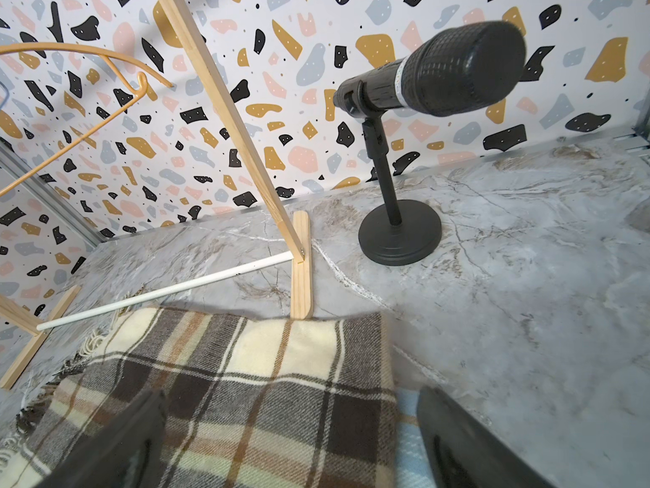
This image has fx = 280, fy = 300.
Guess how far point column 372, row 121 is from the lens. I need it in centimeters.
Point column 372, row 121 sits about 29.6 cm away.
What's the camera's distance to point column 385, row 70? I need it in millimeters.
Point column 385, row 70 sits about 231 mm away.
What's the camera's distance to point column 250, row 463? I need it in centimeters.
About 24.5 cm.
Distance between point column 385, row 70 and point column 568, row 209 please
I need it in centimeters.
My estimate is 28.0 cm.
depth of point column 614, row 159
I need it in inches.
About 15.2 in.
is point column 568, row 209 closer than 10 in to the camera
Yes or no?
no
